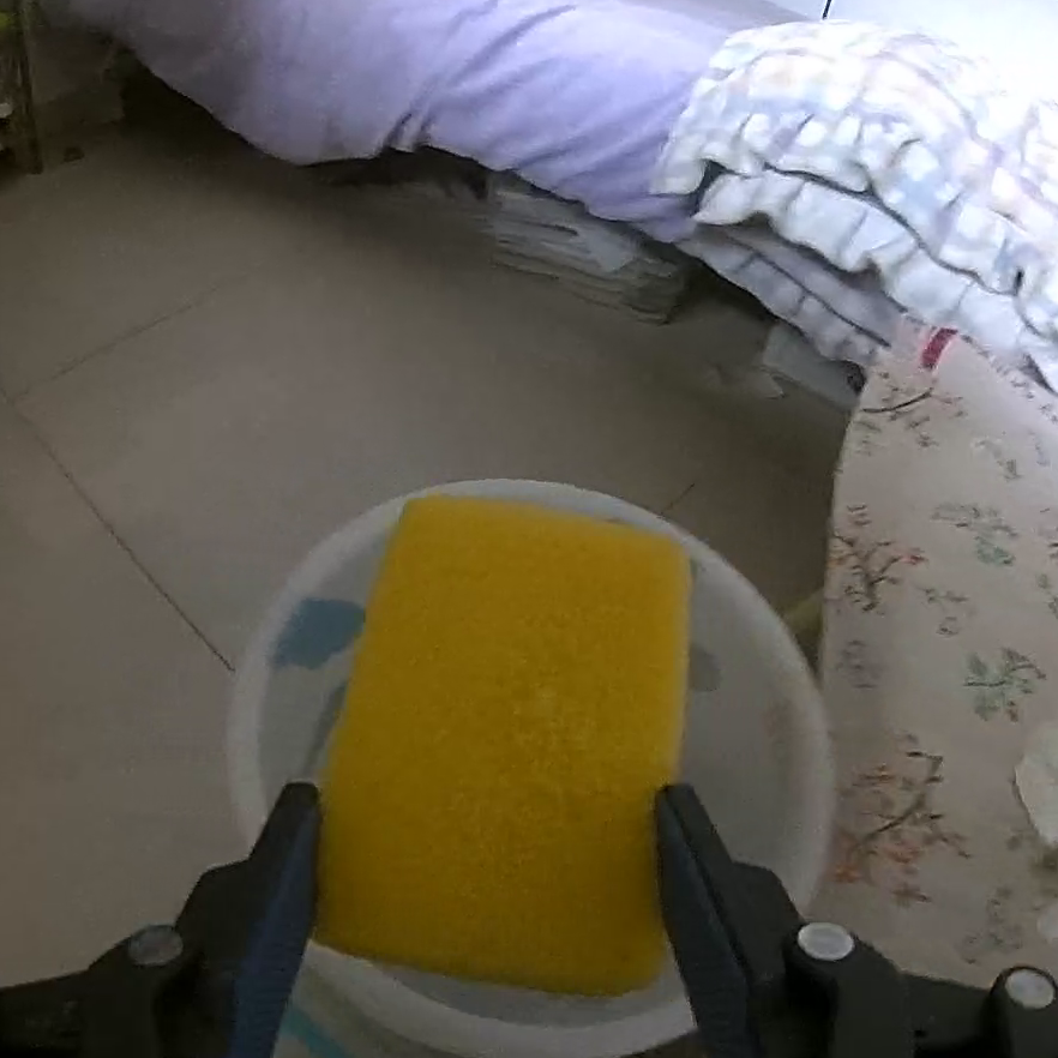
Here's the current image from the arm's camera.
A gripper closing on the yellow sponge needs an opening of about six centimetres.
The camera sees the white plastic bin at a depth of twenty-four centimetres.
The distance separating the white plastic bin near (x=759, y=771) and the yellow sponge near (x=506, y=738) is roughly sixteen centimetres.
